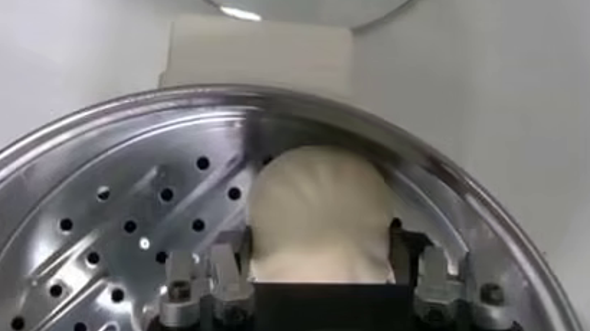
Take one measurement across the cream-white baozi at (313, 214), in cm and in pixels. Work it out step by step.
Actual span: about 7.4 cm
Edges: (248, 214), (395, 214)
Span in pixels = 395 - 248 = 147 px
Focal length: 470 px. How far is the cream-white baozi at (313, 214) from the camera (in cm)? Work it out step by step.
Distance = focal length * actual span / span in pixels = 470 * 7.4 / 147 = 23.7 cm
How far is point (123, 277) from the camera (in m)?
0.241
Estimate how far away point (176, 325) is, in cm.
14.2
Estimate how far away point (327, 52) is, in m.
0.204
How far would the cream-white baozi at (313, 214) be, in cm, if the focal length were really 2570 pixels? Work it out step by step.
Distance = focal length * actual span / span in pixels = 2570 * 7.4 / 147 = 129.4 cm
